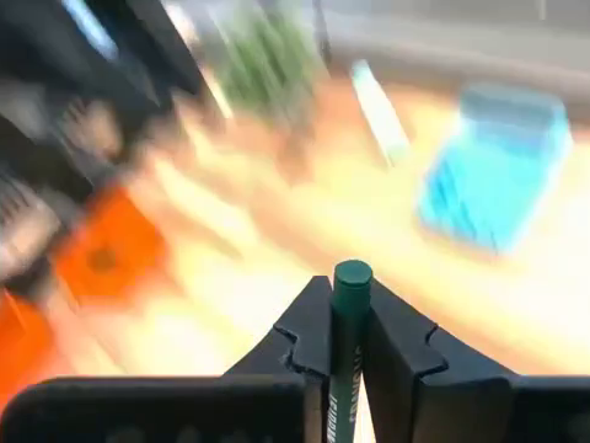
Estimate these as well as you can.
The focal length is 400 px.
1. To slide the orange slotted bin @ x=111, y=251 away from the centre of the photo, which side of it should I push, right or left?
Right.
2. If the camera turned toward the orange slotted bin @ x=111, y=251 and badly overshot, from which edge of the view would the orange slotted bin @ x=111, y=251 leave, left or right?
Right.
